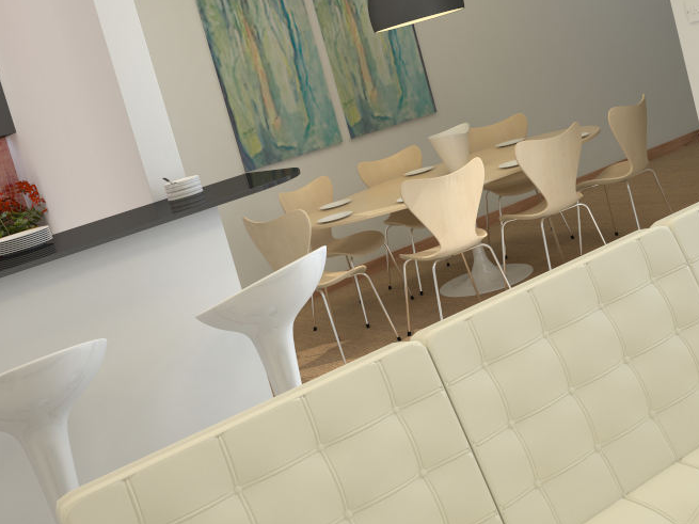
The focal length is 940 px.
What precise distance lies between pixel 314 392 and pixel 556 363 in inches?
23.1

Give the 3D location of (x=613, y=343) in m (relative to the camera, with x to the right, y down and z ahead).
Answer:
(0.61, 0.19, 2.21)

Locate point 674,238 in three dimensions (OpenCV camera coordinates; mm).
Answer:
(817, -59, 2366)

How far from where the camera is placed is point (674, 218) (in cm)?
240

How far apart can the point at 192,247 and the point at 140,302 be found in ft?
0.83

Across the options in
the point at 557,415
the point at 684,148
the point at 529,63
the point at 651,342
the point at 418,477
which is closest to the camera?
the point at 418,477

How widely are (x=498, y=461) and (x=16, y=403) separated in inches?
48.8

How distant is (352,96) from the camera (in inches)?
278

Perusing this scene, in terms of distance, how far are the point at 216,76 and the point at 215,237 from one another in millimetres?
3508

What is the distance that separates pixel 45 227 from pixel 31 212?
2443mm

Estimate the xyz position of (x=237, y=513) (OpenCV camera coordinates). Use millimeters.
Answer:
(-204, 455, 1774)

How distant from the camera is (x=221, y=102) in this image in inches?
258

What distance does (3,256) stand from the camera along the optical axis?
3271 millimetres

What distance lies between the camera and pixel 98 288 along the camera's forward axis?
308cm

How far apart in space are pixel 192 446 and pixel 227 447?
7 centimetres

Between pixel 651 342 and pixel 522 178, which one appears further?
pixel 522 178

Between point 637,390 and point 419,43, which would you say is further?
point 419,43

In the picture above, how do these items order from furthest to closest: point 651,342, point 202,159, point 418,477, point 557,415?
1. point 202,159
2. point 651,342
3. point 557,415
4. point 418,477

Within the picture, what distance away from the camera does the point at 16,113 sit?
213 inches

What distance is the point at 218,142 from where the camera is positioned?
21.5 ft

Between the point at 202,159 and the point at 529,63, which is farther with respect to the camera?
the point at 529,63

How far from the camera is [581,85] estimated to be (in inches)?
324

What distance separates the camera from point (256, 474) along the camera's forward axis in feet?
5.93
